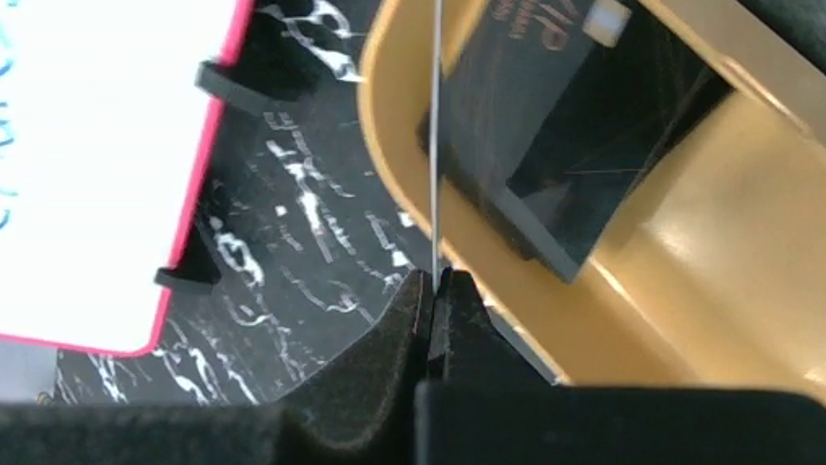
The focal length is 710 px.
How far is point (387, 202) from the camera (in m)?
0.298
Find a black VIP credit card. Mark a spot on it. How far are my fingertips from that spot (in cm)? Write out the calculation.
Where the fingertips would meet: at (437, 287), depth ≈ 14.9 cm
Black VIP credit card: at (581, 90), depth ≈ 18.5 cm
Forward = object depth − fingertip depth = 18.5 − 14.9 = 3.6 cm
Right of the fingertips ≈ 3.6 cm
Down from the fingertips ≈ -4.7 cm
Total distance = √(forward² + right² + down²) = √(3.6² + 3.6² + (-4.7)²) = 6.9 cm
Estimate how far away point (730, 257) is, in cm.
20.0
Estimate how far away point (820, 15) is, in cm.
16.9
